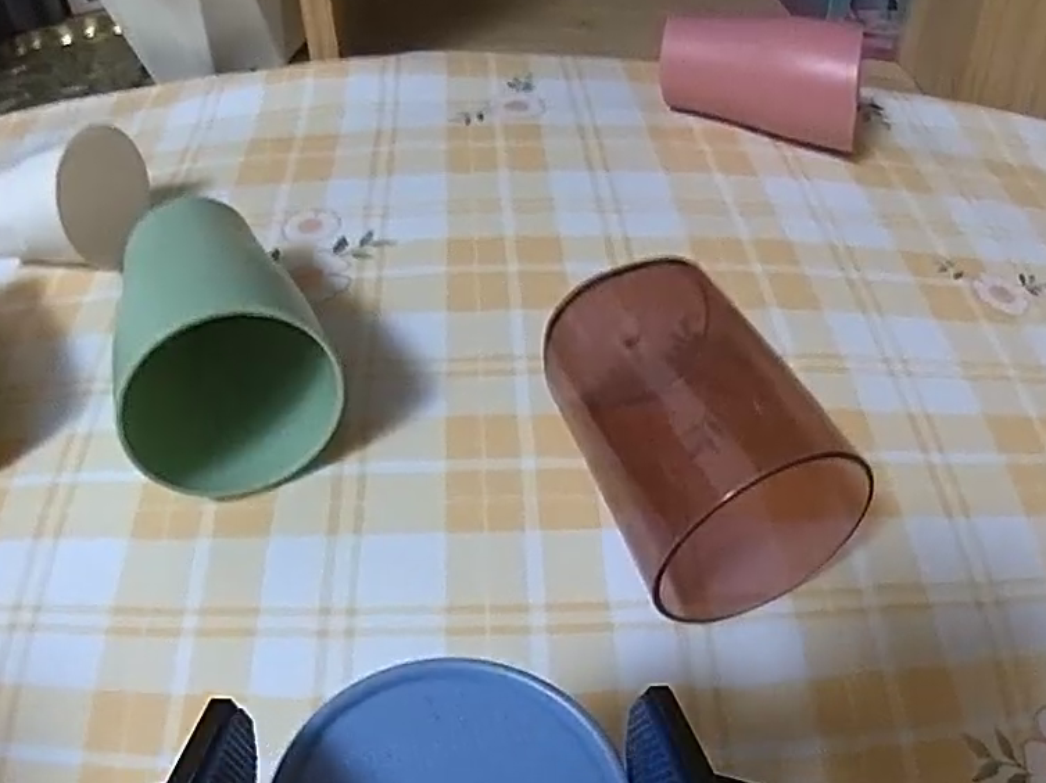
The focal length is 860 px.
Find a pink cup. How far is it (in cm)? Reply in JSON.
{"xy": [790, 78], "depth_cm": 36.1}
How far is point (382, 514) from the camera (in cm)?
27.3
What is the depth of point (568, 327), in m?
0.249
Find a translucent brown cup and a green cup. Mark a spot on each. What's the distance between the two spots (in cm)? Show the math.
Translucent brown cup: pixel (720, 466), depth ≈ 19.7 cm
Green cup: pixel (226, 366), depth ≈ 30.7 cm
Difference across the image ≈ 15.1 cm
Depth difference = 30.7 - 19.7 = 11.0 cm
Distance = √(difference across the image² + depth difference²) = √(15.1² + 11.0²) = 18.7 cm
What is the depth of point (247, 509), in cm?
27.8
